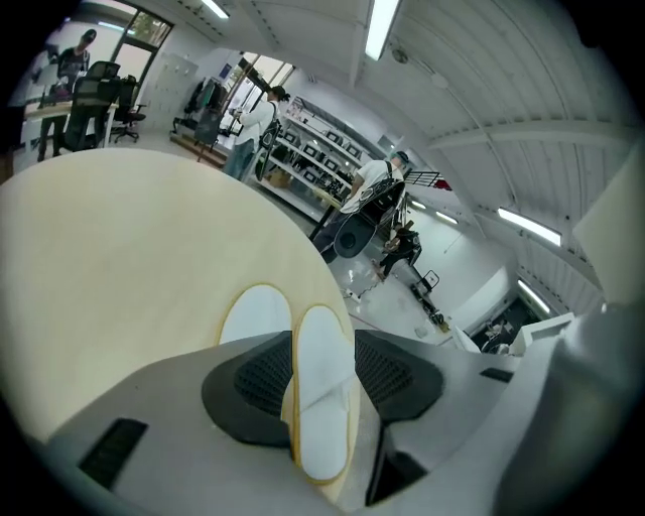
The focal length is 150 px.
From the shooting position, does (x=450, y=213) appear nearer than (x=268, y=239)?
No

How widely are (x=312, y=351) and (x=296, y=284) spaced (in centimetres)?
14.4

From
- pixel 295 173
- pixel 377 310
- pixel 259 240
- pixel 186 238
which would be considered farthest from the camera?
pixel 295 173

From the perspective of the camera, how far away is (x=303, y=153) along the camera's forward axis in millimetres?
2404

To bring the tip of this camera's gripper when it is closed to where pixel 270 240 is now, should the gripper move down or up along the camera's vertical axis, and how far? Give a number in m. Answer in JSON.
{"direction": "up", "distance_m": 0.102}

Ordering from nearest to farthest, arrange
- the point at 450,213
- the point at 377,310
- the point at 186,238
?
the point at 186,238 < the point at 377,310 < the point at 450,213

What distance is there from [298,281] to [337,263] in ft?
6.733

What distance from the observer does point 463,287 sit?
11.153ft

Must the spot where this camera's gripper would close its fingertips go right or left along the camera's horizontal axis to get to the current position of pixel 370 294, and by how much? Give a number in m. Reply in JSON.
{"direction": "right", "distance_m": 0.720}

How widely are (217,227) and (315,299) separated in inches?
10.86

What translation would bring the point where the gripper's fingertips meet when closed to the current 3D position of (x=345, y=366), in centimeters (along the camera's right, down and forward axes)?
(3.0, 14.1, 13.0)

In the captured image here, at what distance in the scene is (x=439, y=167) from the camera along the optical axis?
2639 millimetres

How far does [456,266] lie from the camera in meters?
3.869

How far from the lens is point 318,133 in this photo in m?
2.265

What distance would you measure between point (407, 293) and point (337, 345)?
13.224 feet

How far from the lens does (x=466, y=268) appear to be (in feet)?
11.623

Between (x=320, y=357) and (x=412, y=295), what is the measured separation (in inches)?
173.65

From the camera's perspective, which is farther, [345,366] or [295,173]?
[295,173]

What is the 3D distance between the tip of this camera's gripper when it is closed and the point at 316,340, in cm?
16.7

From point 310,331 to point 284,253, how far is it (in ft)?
0.684

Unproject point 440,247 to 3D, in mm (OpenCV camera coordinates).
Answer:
(4153, -397, 4643)

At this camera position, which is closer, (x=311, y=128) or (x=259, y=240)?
(x=259, y=240)

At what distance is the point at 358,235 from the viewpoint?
58.84 inches

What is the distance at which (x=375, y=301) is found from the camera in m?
2.240

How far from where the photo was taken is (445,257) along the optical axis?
4.320m

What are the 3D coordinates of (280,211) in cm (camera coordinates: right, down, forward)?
(-16.6, -18.1, 55.5)

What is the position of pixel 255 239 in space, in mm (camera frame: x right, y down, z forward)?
(-168, -47, 353)
